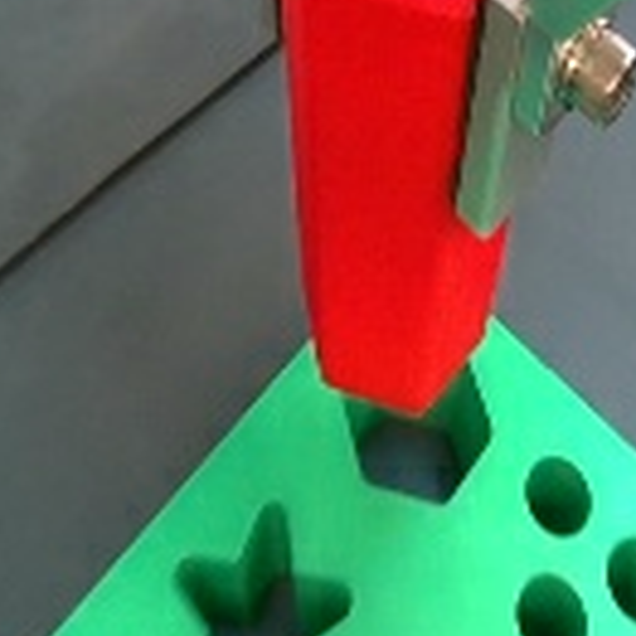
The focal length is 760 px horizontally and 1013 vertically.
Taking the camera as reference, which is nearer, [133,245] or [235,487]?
[235,487]

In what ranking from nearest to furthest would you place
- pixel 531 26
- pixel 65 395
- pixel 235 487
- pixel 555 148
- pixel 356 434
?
pixel 531 26 < pixel 235 487 < pixel 356 434 < pixel 65 395 < pixel 555 148

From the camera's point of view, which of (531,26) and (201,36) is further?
(201,36)

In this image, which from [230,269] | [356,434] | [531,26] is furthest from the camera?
[230,269]

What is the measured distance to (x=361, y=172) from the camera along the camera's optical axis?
0.131m

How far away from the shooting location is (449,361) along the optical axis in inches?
6.90

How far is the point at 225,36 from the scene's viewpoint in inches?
15.86

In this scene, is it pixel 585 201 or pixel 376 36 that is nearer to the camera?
pixel 376 36

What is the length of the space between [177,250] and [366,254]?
0.230 meters

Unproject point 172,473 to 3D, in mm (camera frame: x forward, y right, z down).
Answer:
(312, -58, 46)

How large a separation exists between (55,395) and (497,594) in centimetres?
19.5

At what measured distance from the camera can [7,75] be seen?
1.136ft

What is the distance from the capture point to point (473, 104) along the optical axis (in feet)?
0.374

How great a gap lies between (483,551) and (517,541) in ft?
0.037

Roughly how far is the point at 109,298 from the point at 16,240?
0.163ft

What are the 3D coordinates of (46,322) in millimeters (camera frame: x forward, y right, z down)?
(345, -121, 1)

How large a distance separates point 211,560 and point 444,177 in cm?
15.2

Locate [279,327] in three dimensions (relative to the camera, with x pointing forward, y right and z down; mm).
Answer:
(341, -17, 3)

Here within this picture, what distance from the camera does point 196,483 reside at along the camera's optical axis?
10.07 inches

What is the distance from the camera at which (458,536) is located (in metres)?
0.245

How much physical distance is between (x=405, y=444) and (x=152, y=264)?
0.442 ft

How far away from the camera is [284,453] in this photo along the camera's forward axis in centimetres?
25.9

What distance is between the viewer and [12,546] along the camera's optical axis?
0.988ft
